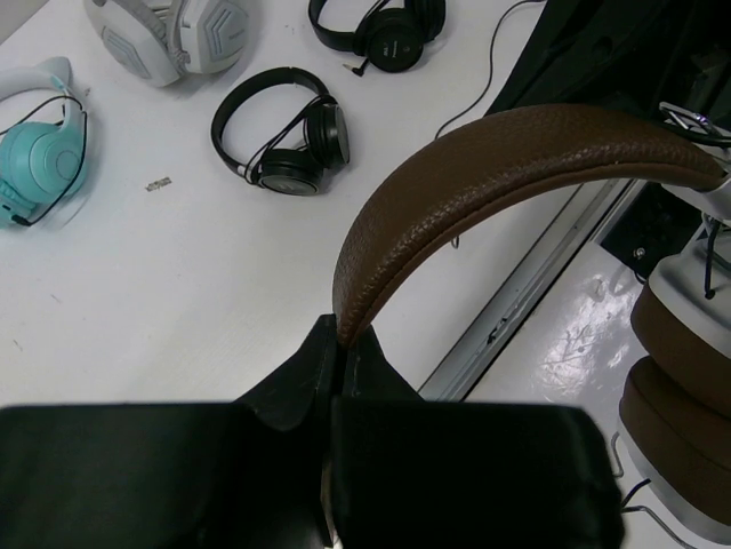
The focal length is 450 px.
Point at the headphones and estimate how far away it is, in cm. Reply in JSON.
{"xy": [282, 170], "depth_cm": 46.1}
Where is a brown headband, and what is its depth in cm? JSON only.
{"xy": [516, 154], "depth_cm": 9.8}
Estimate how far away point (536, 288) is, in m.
0.489
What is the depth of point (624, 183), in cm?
50.8
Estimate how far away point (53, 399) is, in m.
0.484
